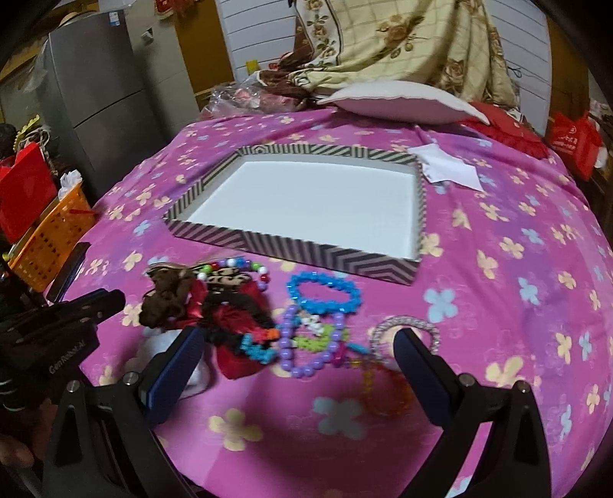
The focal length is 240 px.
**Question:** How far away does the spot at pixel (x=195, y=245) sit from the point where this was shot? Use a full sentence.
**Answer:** From the look of it, the spot at pixel (x=195, y=245) is 29.8 cm from the camera.

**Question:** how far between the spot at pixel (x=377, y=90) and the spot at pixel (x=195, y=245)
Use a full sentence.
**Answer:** The direct distance between the spot at pixel (x=377, y=90) and the spot at pixel (x=195, y=245) works out to 52.4 cm.

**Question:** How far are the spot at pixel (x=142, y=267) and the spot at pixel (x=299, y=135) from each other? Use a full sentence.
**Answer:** The distance separating the spot at pixel (x=142, y=267) and the spot at pixel (x=299, y=135) is roughly 45.2 cm.

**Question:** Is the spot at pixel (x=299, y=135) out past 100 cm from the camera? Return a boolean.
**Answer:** false

